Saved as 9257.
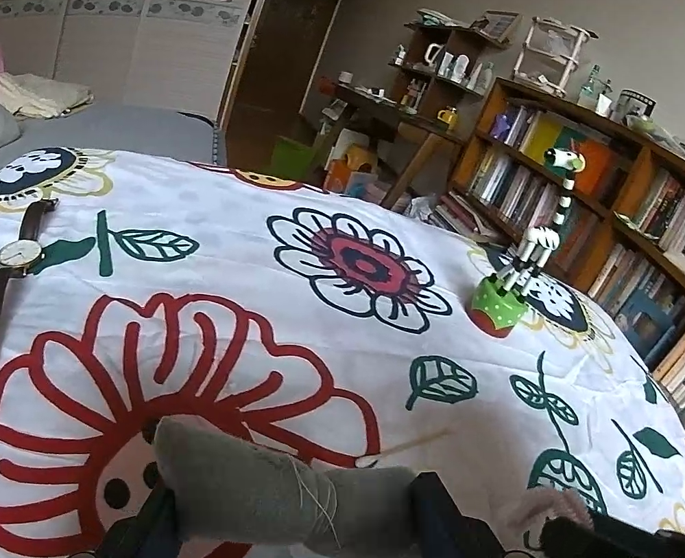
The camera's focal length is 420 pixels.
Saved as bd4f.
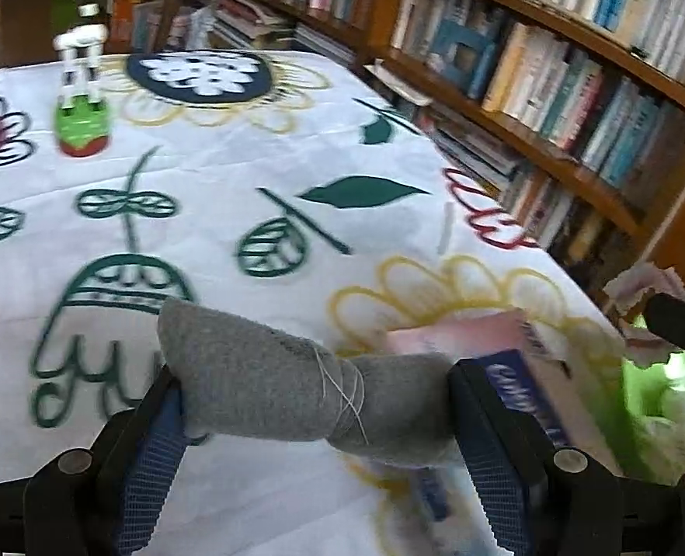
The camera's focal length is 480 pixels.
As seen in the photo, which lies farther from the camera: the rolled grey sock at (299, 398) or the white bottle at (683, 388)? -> The white bottle
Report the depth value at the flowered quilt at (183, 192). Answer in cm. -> 31.2 centimeters
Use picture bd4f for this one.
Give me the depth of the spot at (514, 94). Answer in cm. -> 92.1 centimeters
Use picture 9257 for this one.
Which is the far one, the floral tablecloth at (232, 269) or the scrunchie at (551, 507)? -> The floral tablecloth
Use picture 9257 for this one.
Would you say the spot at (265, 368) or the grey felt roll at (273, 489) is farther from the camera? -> The spot at (265, 368)
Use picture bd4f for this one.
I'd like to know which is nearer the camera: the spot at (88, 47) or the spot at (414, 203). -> The spot at (88, 47)
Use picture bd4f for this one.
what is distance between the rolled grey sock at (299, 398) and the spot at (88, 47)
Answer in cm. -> 29.7 centimeters
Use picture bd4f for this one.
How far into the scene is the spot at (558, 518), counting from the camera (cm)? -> 6.5 centimeters
